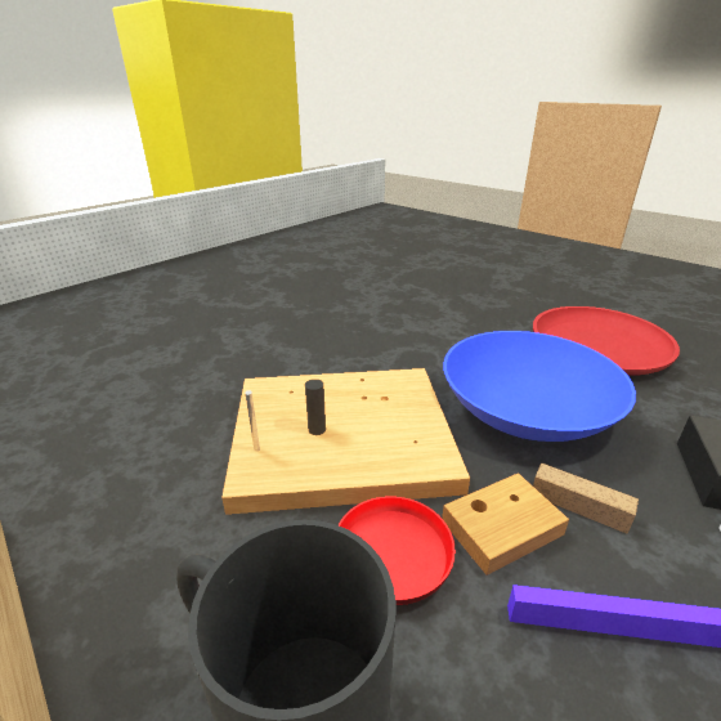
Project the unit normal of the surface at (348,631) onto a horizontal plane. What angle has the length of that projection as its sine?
90 degrees
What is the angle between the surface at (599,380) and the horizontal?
52 degrees
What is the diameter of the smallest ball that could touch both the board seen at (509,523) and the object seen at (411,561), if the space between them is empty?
0.3 inches
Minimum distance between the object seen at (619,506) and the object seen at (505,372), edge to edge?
0.9 inches
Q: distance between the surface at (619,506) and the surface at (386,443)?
6.9 inches
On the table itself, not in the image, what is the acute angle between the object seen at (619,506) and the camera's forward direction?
57 degrees
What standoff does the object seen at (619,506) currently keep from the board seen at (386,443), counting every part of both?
1.9 inches
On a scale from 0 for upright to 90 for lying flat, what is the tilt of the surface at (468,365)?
40 degrees
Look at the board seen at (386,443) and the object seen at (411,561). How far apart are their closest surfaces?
0.3 inches
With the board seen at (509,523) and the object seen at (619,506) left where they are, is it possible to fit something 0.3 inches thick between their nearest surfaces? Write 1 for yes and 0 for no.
0
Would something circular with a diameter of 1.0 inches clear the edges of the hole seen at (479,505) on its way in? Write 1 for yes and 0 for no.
0
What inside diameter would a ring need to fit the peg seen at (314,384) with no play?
0.6 inches
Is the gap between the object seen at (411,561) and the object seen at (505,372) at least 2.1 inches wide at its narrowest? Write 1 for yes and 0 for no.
1
